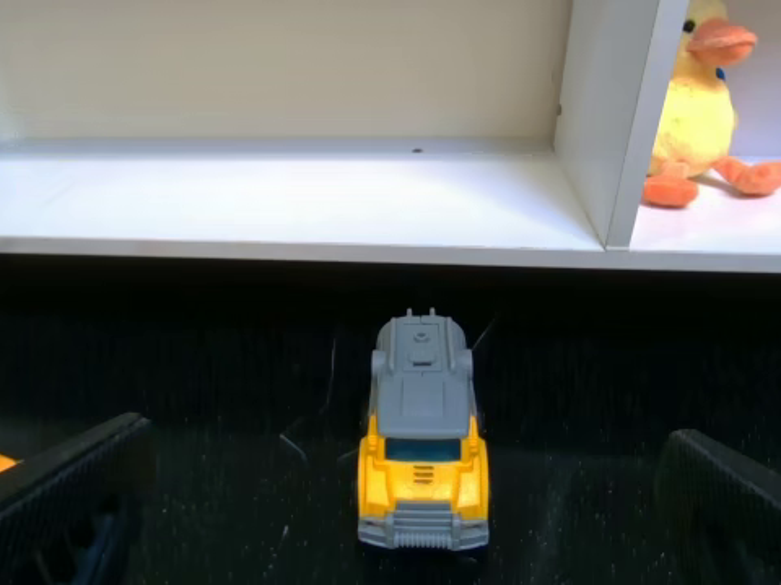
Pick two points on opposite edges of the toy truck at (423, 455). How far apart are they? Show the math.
Real size ≈ 11.0 cm
Edges: (423, 316), (423, 546)
Size in the image = 546 − 316 = 230 px
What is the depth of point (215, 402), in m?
0.329
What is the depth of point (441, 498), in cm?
21.9
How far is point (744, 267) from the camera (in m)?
0.290
